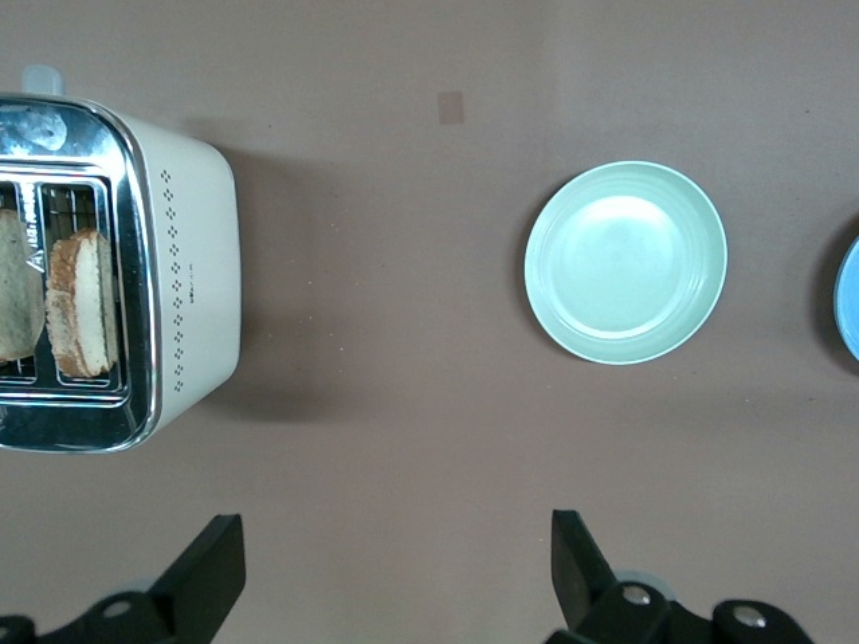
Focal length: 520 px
- Facing the same way as the lens, would the mint-green plate at pixel (627, 247) be off to your left or right?
- Right.
- If the mint-green plate at pixel (627, 247) gets towed away from the middle of the image, which side goes first, left or right?
- Right.
- To drag the toaster toward the middle of the image, which side of it do you hold, left or right?
- Right.
